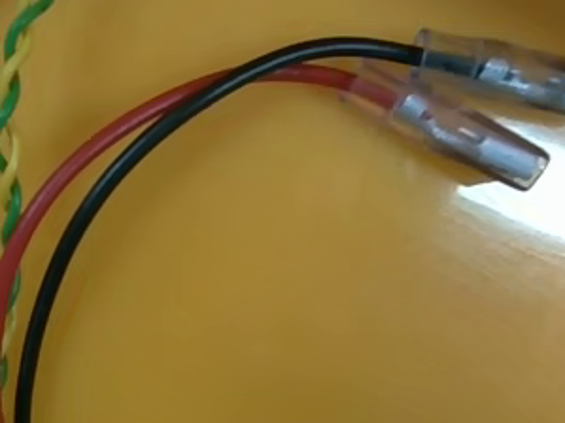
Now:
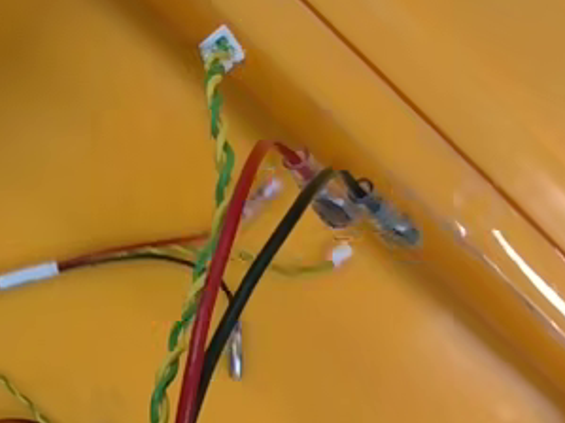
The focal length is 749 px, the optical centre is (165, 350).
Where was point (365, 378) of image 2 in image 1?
[271, 292]
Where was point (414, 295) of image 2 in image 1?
out of view
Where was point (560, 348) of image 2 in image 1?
out of view
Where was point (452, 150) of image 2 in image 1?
out of view
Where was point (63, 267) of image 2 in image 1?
out of view
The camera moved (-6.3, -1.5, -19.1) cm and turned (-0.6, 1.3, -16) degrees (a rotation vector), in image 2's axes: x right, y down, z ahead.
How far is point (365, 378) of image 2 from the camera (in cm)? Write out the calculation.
Same point in image 1: (271, 292)
Lens distortion: small
With the camera's turn undone = (271, 292) rotated by (0.6, -1.3, 16) degrees = (267, 313)
Disparity in x = 267 − 365 = -98 px
Pixels from centre = 267 − 165 = 102 px
Depth = (focal length × move right − pixels from centre × move ahead) ÷ disparity = (749 × (-6.3) − 102 × (-19.1)) ÷ (-98) = (-4718.7 − (-1948.2)) ÷ (-98) = -2770.5 ÷ (-98) = 28.3 cm
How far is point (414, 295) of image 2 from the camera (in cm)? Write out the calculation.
Same point in image 1: out of view, so can't triangulate
Estimated depth ≈ 26.8 cm
